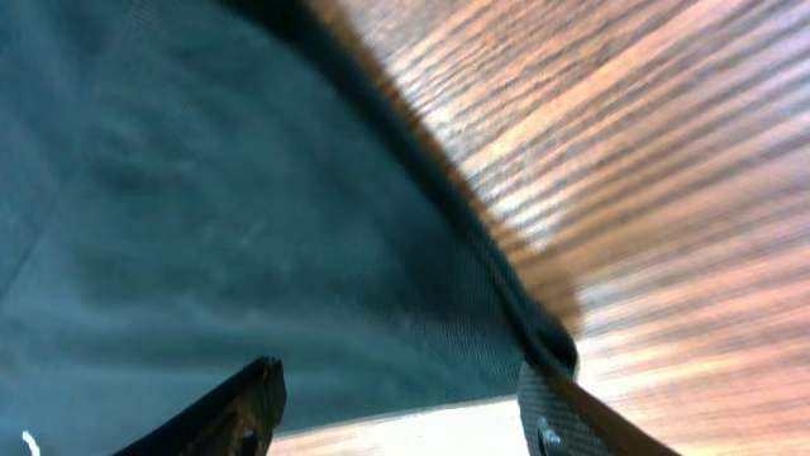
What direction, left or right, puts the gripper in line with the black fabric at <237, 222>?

left

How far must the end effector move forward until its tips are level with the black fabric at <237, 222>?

3.8 centimeters

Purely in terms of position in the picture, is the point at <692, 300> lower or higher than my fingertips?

higher

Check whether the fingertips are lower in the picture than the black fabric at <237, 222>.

yes

